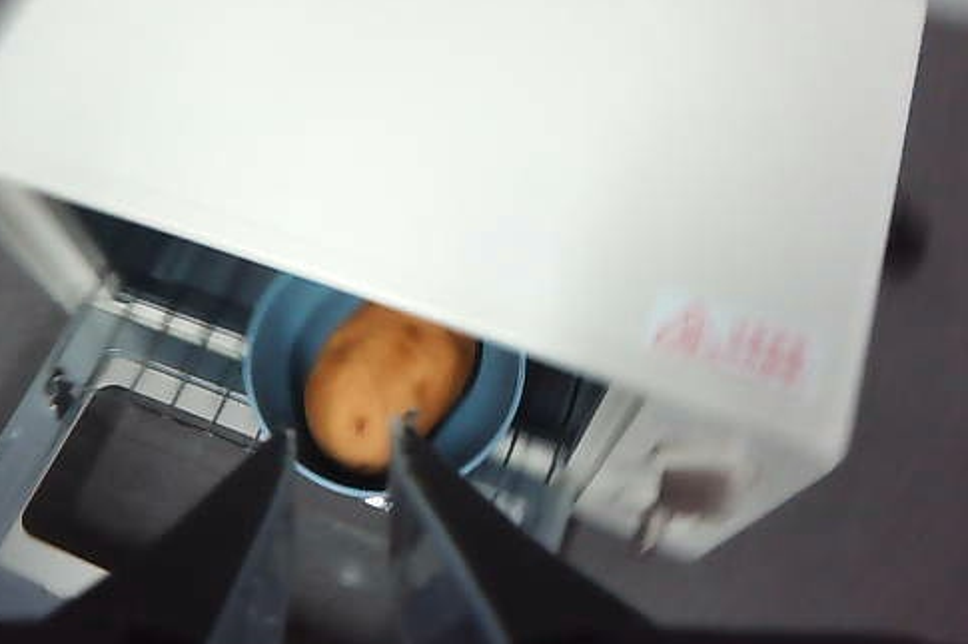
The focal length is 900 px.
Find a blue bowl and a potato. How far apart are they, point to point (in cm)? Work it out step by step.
Blue bowl: at (300, 314), depth ≈ 39.9 cm
Potato: at (388, 363), depth ≈ 36.8 cm
Offset across the image ≈ 4.2 cm
Depth offset = 39.9 − 36.8 = 3.1 cm
Distance = √(offset across the image² + depth offset²) = √(4.2² + 3.1²) = 5.2 cm
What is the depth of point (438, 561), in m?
0.097
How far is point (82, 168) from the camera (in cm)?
35.3
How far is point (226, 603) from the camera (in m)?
0.082
